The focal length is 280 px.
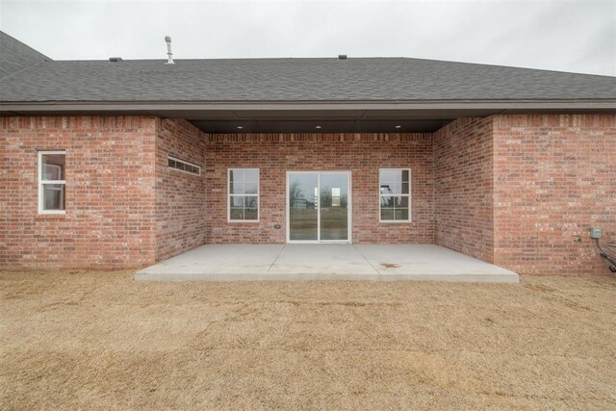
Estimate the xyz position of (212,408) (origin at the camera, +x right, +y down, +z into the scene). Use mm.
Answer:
(-722, 1530, 2137)

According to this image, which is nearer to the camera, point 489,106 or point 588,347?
point 588,347

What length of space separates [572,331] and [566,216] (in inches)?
141

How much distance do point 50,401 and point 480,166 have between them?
7623mm

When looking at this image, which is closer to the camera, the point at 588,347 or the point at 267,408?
the point at 267,408

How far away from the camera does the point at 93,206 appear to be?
6.06 metres

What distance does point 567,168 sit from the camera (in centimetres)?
589

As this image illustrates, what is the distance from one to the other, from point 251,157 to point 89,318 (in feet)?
19.9

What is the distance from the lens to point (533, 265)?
5.87 m

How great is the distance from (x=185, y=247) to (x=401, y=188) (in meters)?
6.59

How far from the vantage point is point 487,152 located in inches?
242

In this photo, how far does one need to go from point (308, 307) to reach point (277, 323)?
64 cm

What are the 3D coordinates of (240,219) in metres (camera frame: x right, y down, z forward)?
(-2.13, 0.45, 8.91)

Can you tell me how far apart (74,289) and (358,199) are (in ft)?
23.3

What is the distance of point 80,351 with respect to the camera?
116 inches

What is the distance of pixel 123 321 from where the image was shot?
3.66 meters

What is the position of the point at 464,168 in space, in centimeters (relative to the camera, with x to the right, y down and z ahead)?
(389, -91, 706)

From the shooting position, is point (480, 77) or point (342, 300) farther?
point (480, 77)

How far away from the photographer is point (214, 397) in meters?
2.27

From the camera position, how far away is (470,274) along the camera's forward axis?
522 centimetres

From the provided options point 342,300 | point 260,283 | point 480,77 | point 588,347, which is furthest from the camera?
point 480,77

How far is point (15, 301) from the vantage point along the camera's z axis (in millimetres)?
4367

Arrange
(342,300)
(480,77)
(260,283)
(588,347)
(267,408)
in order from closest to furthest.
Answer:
1. (267,408)
2. (588,347)
3. (342,300)
4. (260,283)
5. (480,77)
